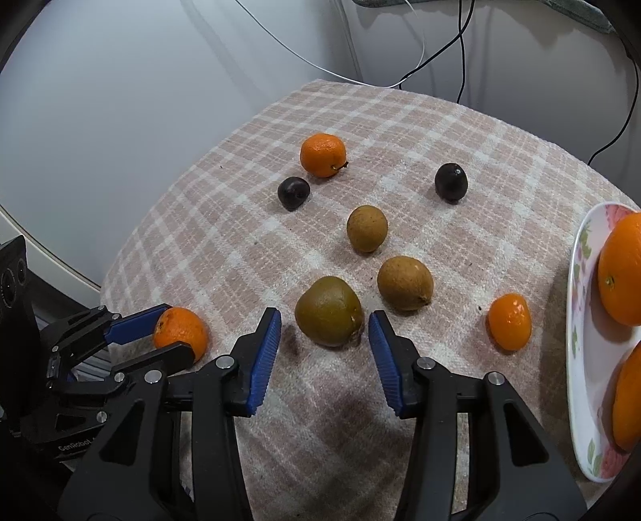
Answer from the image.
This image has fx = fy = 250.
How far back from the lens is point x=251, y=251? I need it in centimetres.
17.5

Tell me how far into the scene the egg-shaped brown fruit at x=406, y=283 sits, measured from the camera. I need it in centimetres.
11.0

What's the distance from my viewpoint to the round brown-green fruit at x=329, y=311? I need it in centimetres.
10.9

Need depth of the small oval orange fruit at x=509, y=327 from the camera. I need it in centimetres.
8.7

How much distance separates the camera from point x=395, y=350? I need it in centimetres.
8.6

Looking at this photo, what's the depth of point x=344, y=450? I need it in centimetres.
9.2

